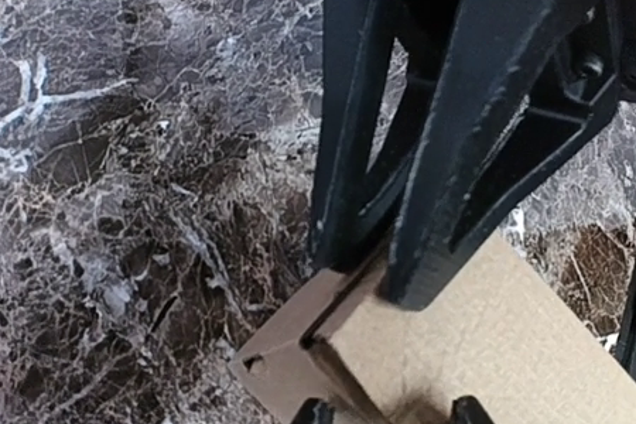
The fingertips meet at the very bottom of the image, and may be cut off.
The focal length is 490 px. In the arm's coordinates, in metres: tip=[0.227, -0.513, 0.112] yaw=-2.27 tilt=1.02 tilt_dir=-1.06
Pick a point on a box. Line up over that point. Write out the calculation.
Box: at (498, 339)
Where the gripper would land: (395, 418)
Offset right in the image: about 0.026 m
Offset up in the image: about 0.018 m
Image right, in the arm's axes = (cos(yaw), sin(yaw)) = (cos(-2.27), sin(-2.27)) = (-0.644, -0.765)
Image up, in the arm's axes = (-sin(yaw), cos(yaw)) = (0.765, -0.644)
Move = offset right * image right + offset up * image up = 0.026 * (-0.644, -0.765) + 0.018 * (0.765, -0.644) = (-0.003, -0.031) m
New position = tip + move = (0.227, -0.513) + (-0.003, -0.031) = (0.224, -0.544) m
Distance to move = sqrt((-0.003)^2 + (-0.031)^2) = 0.031 m
Lined up before moving (within 0.02 m)? 0.031 >= 0.02, so no
